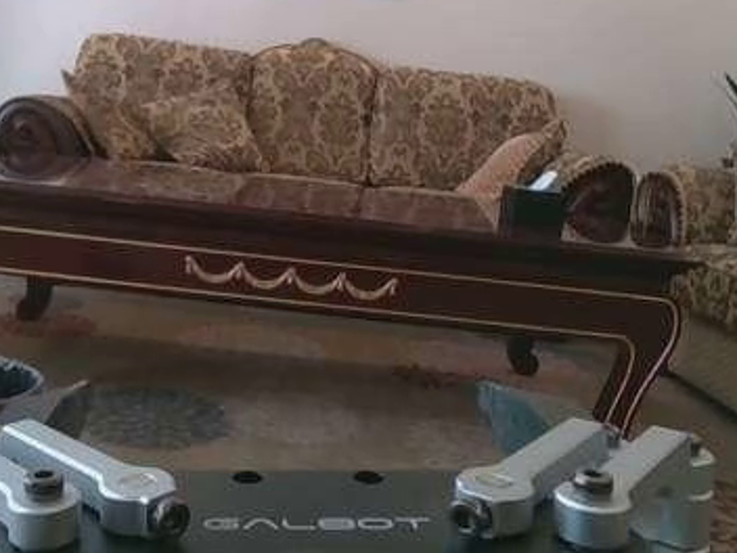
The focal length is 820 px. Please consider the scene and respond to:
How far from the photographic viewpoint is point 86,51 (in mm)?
3289

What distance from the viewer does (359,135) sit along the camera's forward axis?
11.380 ft

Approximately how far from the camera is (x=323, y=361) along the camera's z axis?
2433 mm

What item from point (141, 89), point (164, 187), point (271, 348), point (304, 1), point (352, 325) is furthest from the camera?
point (304, 1)

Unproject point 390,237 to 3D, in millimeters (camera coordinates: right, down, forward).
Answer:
(42, -84, 1753)

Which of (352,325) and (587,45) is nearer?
(352,325)

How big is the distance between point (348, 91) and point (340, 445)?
1.97 meters

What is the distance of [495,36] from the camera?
374.7 centimetres

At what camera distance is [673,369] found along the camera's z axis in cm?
268.4

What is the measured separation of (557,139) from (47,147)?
6.063ft

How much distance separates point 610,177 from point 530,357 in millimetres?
776

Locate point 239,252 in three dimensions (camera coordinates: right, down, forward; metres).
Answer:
(-0.276, -0.052, 1.741)

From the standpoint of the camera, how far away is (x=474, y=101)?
347.2cm

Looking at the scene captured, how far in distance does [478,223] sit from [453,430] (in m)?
0.51

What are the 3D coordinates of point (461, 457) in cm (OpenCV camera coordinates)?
(19.8, 39.6, 189.5)

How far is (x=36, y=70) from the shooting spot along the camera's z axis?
354.0cm

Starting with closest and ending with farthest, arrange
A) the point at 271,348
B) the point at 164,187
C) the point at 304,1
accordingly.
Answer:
the point at 164,187 < the point at 271,348 < the point at 304,1

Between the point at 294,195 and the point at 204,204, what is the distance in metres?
0.38

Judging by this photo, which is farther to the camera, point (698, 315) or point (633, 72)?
point (633, 72)

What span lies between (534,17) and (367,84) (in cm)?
86.9

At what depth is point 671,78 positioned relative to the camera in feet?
12.68

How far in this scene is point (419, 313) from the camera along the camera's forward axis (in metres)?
1.82

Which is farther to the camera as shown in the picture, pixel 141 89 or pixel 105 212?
pixel 141 89
